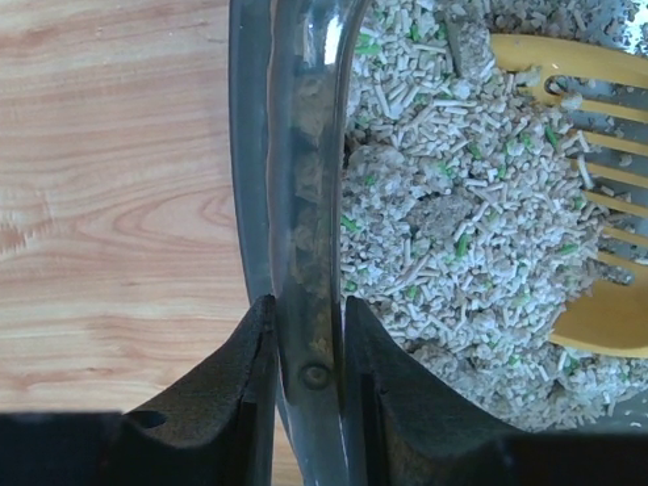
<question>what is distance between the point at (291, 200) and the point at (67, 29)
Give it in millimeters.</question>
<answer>approx. 162 millimetres</answer>
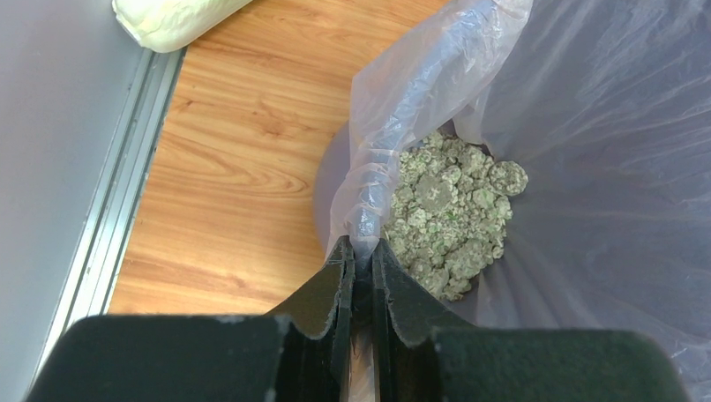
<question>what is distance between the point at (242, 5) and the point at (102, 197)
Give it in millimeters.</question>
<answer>approx. 255 millimetres</answer>
